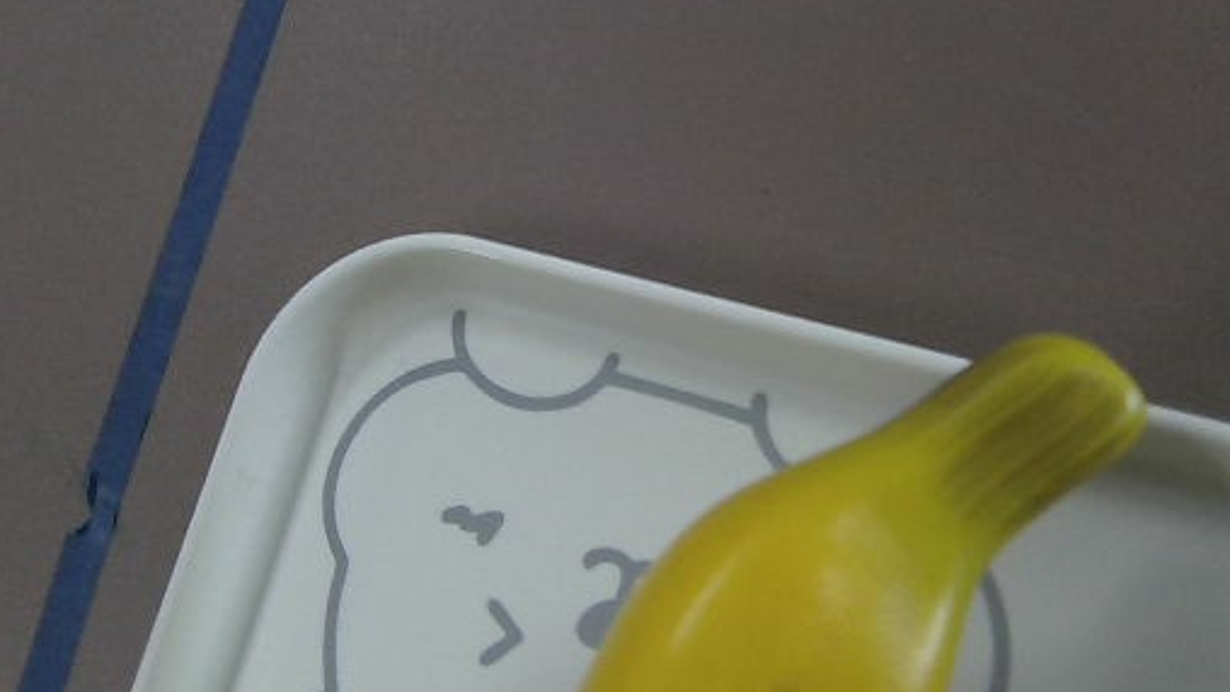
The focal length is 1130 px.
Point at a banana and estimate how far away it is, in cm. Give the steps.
Location: (768, 676)
Edge pixels: (706, 515), (952, 665)
Apparent size = √((952 − 706)² + (665 − 515)²) = 288 px
Actual size ≈ 3.6 cm
Depth = focal length × actual size / apparent size = 1130 × 3.6 / 288 = 14.1 cm
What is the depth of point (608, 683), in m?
0.146
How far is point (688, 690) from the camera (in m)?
0.139
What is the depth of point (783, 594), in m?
0.140
